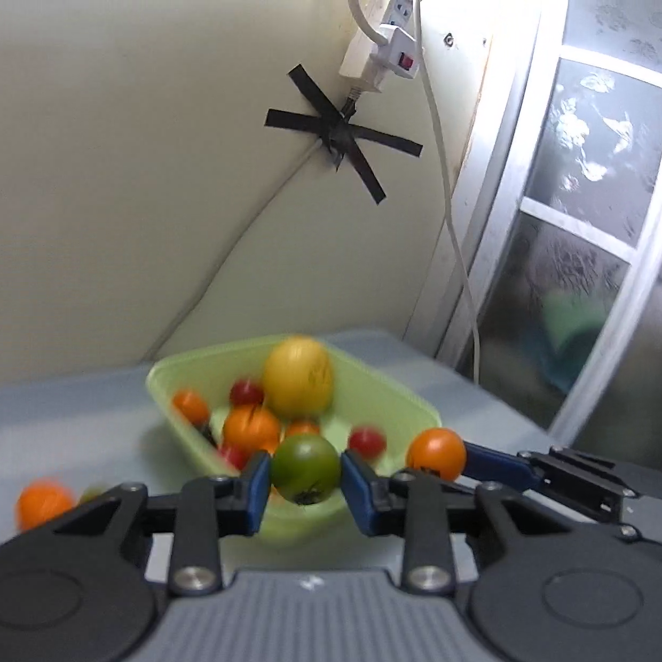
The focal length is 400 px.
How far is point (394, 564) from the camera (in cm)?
22.7
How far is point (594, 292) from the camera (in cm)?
44.6
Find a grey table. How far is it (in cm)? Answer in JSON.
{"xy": [9, 427], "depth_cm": 24.8}
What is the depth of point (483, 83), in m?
0.446
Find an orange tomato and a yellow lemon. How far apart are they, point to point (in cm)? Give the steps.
Orange tomato: pixel (44, 503), depth: about 17.1 cm
Yellow lemon: pixel (298, 376), depth: about 30.9 cm
Difference across the image: about 15.0 cm
Depth difference = 30.9 - 17.1 = 13.8 cm
Distance = sqrt(difference across the image^2 + depth difference^2) = sqrt(15.0^2 + 13.8^2) = 20.4 cm
